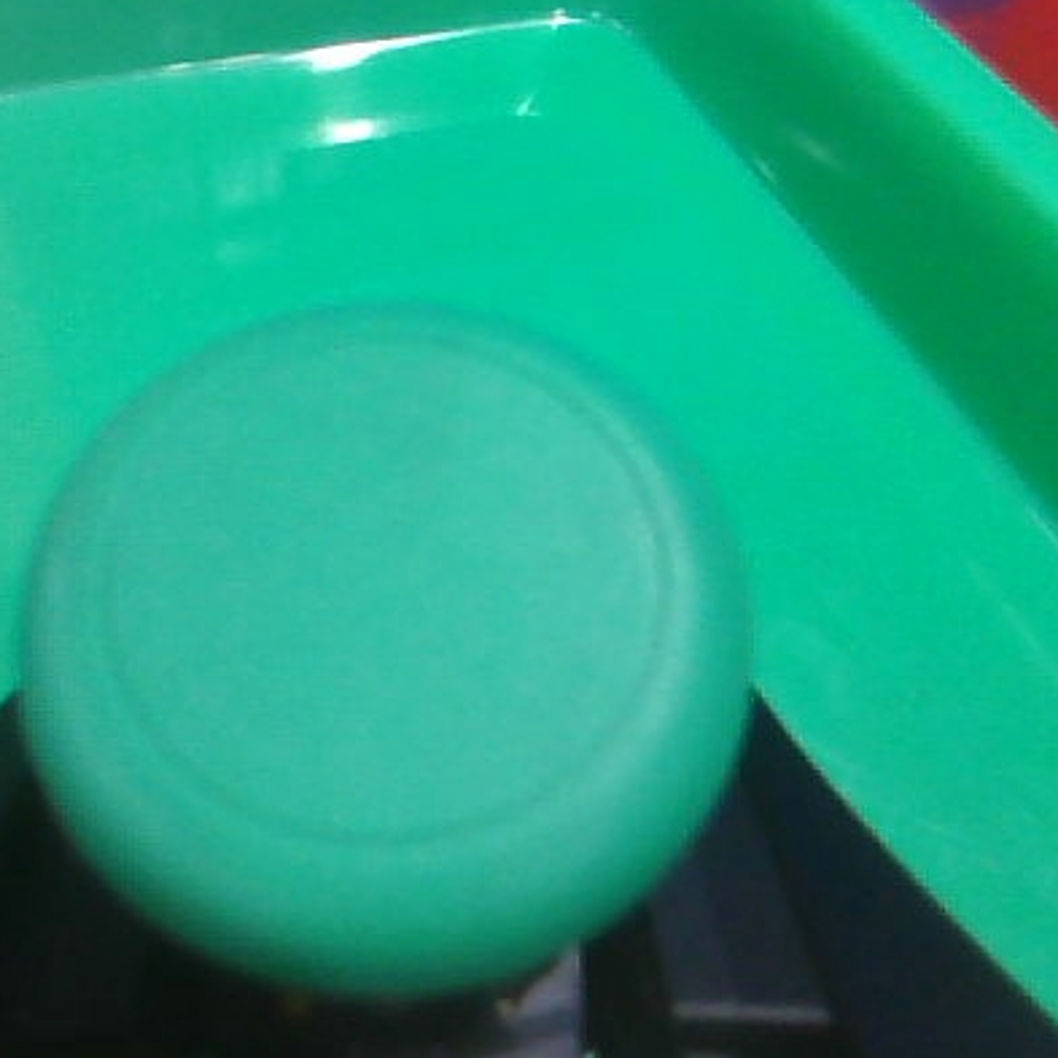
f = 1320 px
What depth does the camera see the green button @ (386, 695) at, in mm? 65 millimeters.
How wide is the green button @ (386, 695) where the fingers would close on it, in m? 0.037 meters.
